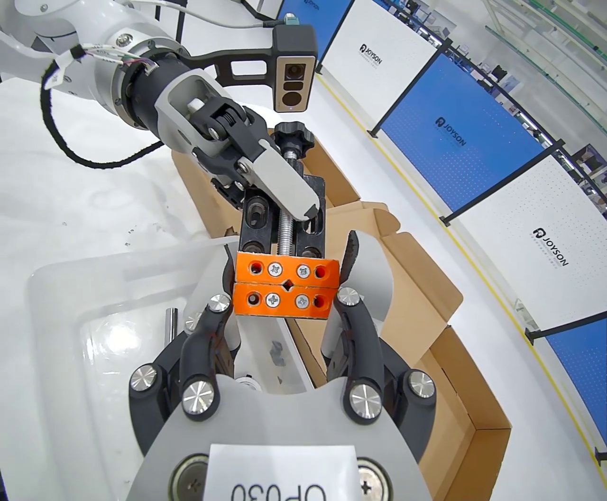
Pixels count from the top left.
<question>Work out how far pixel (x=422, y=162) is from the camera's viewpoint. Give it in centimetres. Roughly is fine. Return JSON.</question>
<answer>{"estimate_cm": 274}</answer>
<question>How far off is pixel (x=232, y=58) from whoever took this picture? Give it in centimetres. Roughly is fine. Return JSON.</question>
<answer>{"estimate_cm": 18}</answer>
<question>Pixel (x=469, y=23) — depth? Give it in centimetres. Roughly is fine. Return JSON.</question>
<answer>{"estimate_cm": 288}</answer>
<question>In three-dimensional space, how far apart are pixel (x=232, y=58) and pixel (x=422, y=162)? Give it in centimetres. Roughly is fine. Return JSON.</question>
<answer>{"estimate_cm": 322}</answer>
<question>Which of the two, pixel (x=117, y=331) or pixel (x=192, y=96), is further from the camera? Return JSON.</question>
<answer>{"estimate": "pixel (x=117, y=331)"}</answer>
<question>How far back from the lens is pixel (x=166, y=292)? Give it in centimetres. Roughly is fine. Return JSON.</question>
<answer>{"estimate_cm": 29}</answer>
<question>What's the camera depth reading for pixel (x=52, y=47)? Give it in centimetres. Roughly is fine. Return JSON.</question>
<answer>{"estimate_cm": 15}</answer>
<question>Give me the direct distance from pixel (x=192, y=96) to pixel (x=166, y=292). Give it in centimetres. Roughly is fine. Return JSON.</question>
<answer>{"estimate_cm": 23}</answer>
